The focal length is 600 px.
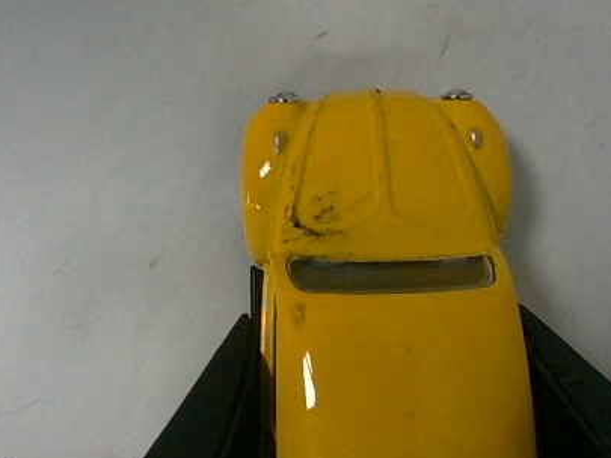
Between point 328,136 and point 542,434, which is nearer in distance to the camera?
point 542,434

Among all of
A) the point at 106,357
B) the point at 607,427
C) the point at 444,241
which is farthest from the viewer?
the point at 106,357

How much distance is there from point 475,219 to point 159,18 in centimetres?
7.9

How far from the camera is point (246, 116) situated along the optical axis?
121mm

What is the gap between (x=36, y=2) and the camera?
128 mm

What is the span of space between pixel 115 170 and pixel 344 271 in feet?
0.186

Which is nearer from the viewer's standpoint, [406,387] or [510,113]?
[406,387]

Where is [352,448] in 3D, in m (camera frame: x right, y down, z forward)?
(0.006, 0.028, 0.078)

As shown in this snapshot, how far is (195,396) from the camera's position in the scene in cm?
7.9

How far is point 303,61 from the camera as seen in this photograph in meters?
0.124

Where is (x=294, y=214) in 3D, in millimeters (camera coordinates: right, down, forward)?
(-2, -2, 93)

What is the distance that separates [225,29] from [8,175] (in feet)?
0.177

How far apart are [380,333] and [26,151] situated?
3.30 inches

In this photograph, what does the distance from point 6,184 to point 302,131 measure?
0.064 meters

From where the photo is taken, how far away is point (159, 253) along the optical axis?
11.9cm

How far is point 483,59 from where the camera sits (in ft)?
0.413

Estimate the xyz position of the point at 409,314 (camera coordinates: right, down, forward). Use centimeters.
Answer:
(1.4, 1.2, 8.4)

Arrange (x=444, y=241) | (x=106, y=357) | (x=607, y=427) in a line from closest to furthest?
(x=607, y=427)
(x=444, y=241)
(x=106, y=357)

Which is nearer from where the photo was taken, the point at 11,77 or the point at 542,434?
the point at 542,434

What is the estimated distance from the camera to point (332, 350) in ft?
0.267

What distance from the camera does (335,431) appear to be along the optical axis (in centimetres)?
7.8

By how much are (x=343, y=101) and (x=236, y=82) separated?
0.101 ft

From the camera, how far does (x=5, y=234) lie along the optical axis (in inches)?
4.70
